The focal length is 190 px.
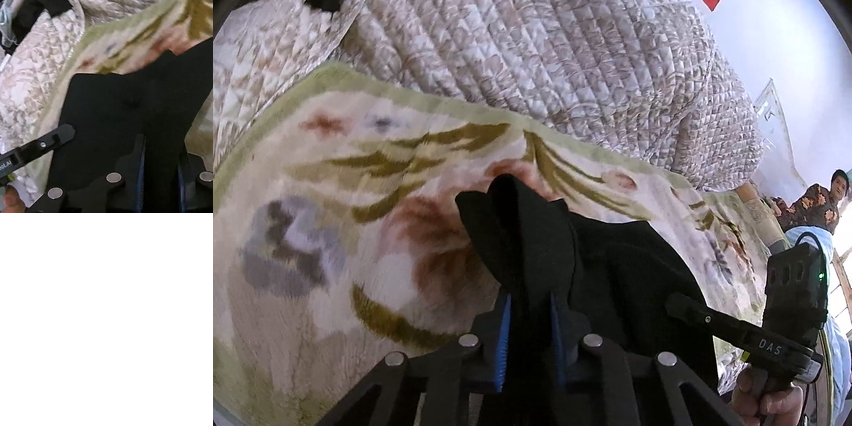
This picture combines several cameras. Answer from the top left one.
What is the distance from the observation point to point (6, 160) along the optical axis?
5.95 inches

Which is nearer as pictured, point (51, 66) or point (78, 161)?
point (78, 161)

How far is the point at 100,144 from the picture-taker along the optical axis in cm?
18.5

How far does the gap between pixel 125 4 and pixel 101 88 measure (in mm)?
400

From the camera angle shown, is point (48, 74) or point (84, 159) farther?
point (48, 74)

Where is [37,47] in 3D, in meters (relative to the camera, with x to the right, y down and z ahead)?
(-0.219, -0.171, 0.543)

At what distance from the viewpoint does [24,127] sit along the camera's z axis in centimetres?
52.7

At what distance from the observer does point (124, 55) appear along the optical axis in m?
0.37

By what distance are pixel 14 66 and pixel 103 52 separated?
0.29 m

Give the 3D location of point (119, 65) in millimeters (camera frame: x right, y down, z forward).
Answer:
(23, -80, 369)

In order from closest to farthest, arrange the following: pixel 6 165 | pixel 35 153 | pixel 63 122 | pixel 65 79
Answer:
pixel 6 165
pixel 35 153
pixel 63 122
pixel 65 79

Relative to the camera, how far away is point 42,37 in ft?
1.81

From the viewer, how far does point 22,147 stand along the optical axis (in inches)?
6.85

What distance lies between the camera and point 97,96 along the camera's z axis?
0.21m

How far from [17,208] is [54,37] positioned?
0.50m

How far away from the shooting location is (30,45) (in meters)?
0.54

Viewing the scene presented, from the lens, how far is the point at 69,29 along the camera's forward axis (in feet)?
1.94

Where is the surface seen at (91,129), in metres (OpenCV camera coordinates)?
(-0.017, 0.023, 0.200)

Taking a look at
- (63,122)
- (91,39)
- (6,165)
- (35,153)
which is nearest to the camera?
(6,165)

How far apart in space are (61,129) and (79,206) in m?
0.14

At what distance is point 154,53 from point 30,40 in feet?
1.45

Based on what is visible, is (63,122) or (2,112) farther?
(2,112)

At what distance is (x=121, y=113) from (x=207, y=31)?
170mm
